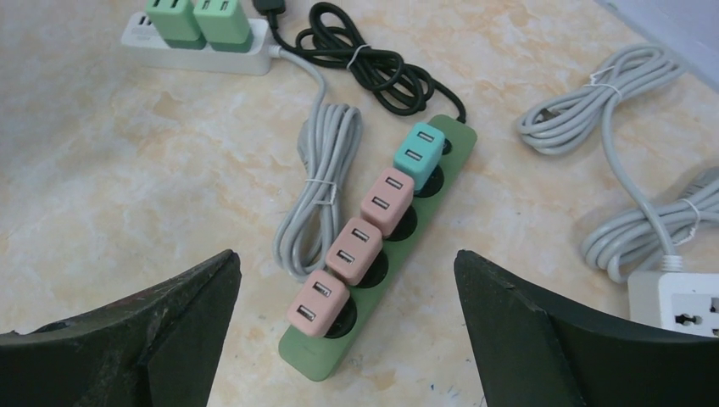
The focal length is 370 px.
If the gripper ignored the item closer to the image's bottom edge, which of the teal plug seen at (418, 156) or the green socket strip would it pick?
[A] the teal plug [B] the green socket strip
[A] the teal plug
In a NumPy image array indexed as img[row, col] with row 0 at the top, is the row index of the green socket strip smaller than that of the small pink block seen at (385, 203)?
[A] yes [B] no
[B] no
